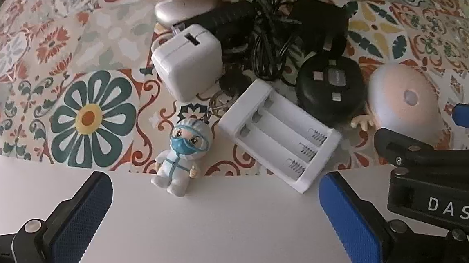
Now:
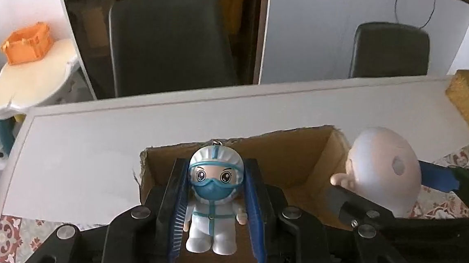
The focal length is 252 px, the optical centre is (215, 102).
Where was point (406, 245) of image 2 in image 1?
on the gripper
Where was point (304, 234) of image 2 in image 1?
on the gripper
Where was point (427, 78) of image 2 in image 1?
out of view
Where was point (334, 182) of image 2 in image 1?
moved
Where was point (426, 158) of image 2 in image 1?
out of view
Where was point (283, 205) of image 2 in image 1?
on the gripper
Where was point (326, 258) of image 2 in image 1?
on the gripper
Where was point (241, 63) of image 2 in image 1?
out of view
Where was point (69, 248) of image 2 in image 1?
on the gripper
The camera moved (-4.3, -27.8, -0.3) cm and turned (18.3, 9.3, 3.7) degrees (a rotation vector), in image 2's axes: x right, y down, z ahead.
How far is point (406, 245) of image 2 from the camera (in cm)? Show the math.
Match in image 1: it moves with the camera, so can't triangulate
Depth by eye ≈ 7.0 cm
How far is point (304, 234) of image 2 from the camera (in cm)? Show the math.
Match in image 1: it moves with the camera, so can't triangulate
Depth by eye ≈ 6.6 cm
